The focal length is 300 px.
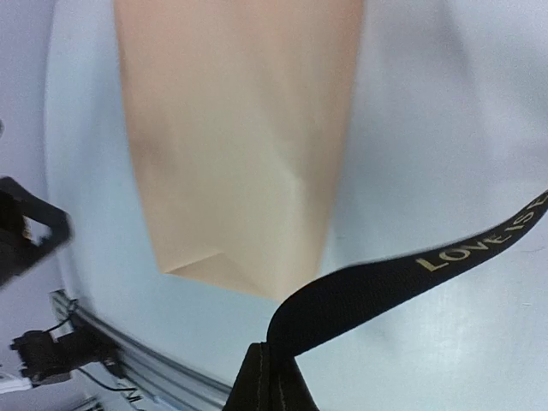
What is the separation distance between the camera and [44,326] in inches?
19.53

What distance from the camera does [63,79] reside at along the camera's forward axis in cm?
44.0

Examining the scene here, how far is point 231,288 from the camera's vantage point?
0.237 m

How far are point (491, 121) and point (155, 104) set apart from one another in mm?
278

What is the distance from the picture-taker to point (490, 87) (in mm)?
116

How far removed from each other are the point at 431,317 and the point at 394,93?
13.2 centimetres

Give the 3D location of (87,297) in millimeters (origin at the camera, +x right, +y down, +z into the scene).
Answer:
(-341, 173, 470)

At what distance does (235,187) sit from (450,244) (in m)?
0.153

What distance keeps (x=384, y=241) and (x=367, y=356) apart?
0.273 ft

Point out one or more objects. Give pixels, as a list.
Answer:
- ribbon [403,274]

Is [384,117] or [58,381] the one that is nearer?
[384,117]

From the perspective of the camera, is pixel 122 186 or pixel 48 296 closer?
pixel 122 186

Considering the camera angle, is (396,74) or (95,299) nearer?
(396,74)

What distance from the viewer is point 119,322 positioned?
0.393 metres

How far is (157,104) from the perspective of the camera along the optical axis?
265 mm

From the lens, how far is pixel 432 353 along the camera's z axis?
0.150m

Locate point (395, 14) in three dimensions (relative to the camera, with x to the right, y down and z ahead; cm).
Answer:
(7.5, -11.2, 13.7)

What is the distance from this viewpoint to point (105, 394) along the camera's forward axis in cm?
51.4
